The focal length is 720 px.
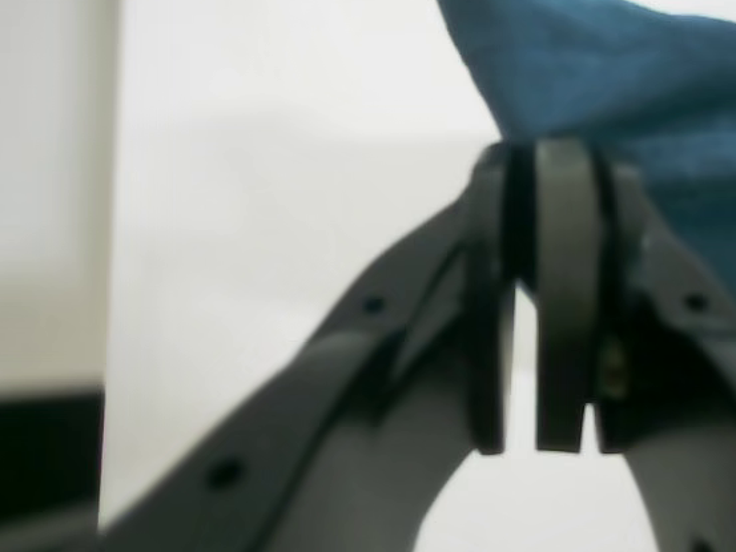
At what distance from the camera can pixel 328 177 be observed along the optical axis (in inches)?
12.73

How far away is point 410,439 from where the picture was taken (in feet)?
0.286

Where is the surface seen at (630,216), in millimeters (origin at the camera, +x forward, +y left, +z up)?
(93, -35, 8)

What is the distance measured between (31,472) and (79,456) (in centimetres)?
8.9

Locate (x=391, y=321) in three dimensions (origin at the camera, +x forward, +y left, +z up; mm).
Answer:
(84, -3, -5)

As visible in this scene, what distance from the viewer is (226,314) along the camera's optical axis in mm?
349

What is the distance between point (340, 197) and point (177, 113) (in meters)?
0.105

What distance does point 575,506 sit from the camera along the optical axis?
0.248m

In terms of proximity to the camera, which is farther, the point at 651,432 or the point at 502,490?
the point at 502,490

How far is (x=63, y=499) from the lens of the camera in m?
0.949

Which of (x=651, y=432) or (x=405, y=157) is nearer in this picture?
(x=651, y=432)

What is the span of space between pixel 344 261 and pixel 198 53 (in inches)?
5.26

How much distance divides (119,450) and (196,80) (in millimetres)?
176

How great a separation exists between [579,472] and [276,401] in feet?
0.654

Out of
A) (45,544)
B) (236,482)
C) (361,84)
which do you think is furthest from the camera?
(45,544)

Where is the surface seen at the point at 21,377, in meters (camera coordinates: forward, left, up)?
(0.568, 0.227, -0.067)

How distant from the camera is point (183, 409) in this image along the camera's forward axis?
357 millimetres

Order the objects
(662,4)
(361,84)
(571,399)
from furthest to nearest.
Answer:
(361,84) → (662,4) → (571,399)

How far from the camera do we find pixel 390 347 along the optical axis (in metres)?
0.081

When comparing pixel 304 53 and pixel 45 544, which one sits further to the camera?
pixel 45 544

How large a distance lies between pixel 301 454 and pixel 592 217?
49mm

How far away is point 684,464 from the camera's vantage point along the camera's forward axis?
0.255ft

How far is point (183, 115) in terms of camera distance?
1.223 feet
